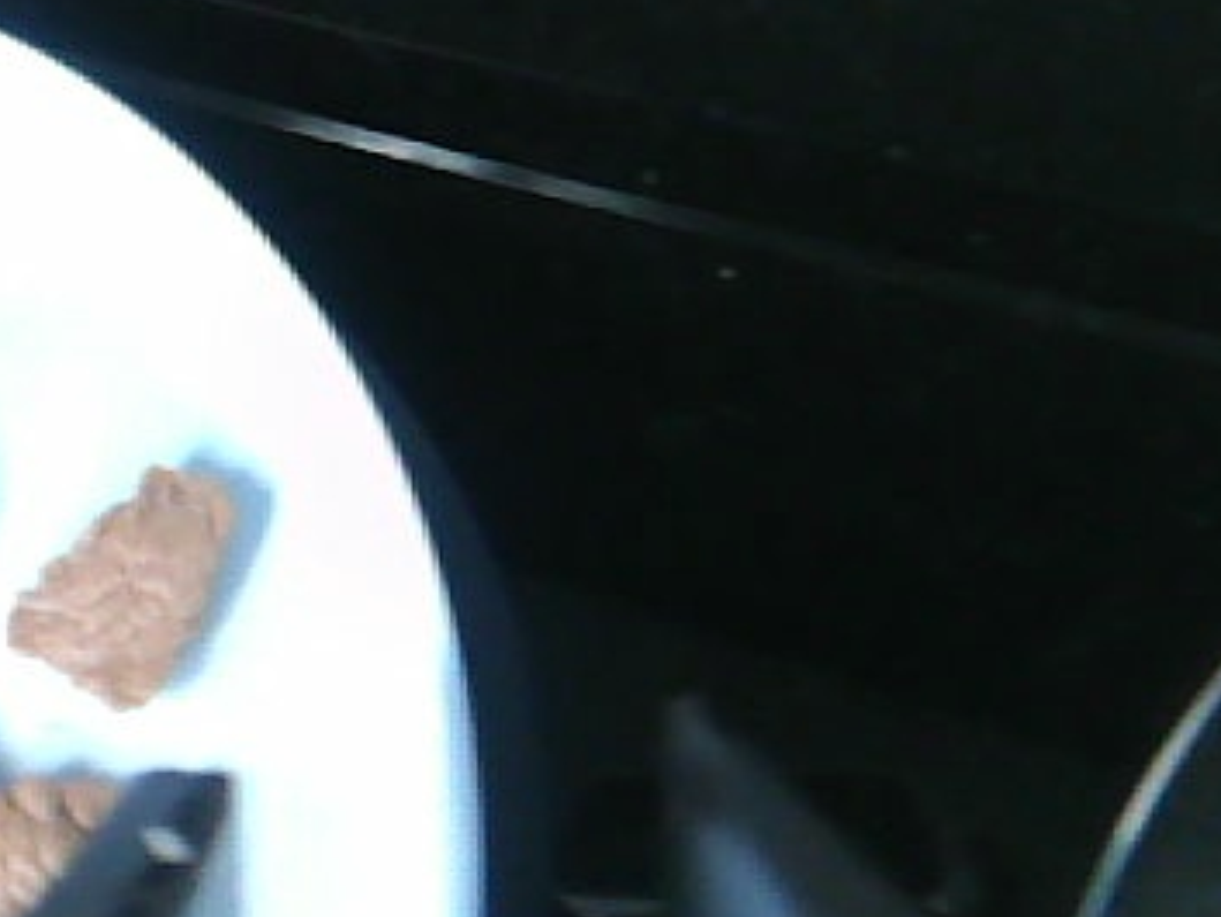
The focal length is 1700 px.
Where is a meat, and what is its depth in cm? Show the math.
Position in the image: (112, 614)
Edge pixels: (72, 677), (192, 474)
Apparent span = sqrt((192 - 72)^2 + (677 - 474)^2) = 236 px
Physical span: about 2.3 cm
Distance from the camera = focal length * physical span / apparent span = 1700 * 2.3 / 236 = 16.6 cm
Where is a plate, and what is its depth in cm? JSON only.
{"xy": [32, 292], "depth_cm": 18.0}
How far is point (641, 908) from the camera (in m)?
0.160
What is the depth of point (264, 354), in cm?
16.3
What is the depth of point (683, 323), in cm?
17.4
